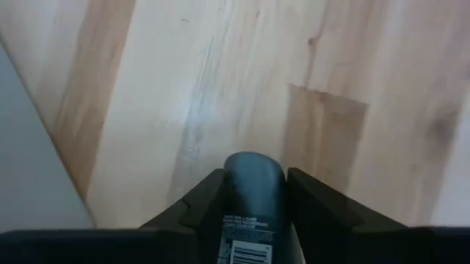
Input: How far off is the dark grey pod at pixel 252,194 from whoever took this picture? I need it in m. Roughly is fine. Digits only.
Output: 0.09
